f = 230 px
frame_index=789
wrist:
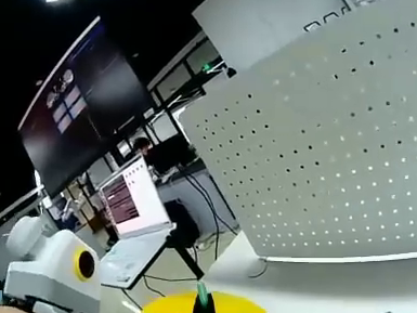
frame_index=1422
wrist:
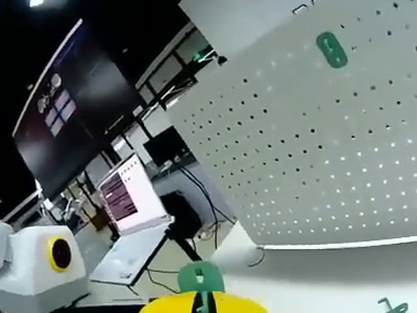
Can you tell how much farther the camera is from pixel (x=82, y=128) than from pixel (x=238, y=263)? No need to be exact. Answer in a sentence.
From the camera, pixel (x=82, y=128) is more distant than pixel (x=238, y=263) by 10 cm.
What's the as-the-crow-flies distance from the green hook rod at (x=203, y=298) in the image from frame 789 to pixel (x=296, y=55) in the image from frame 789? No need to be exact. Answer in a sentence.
The segment joining the green hook rod at (x=203, y=298) in the image from frame 789 and pixel (x=296, y=55) in the image from frame 789 has a length of 28 cm.
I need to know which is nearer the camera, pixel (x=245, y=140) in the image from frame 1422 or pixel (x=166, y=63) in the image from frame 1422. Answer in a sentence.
In the depth comparison of pixel (x=245, y=140) in the image from frame 1422 and pixel (x=166, y=63) in the image from frame 1422, the closer one is pixel (x=245, y=140) in the image from frame 1422.
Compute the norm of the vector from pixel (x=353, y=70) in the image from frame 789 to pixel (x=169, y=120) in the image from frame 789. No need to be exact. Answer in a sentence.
The segment joining pixel (x=353, y=70) in the image from frame 789 and pixel (x=169, y=120) in the image from frame 789 has a length of 473 cm.
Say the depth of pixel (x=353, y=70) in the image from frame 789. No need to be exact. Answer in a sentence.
Seen from the camera, pixel (x=353, y=70) in the image from frame 789 lies at a depth of 22 cm.
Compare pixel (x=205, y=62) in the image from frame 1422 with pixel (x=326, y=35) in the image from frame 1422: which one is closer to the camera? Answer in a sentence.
Of pixel (x=205, y=62) in the image from frame 1422 and pixel (x=326, y=35) in the image from frame 1422, the one in front from the camera's view is pixel (x=326, y=35) in the image from frame 1422.
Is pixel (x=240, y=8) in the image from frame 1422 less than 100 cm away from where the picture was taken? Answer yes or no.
No.
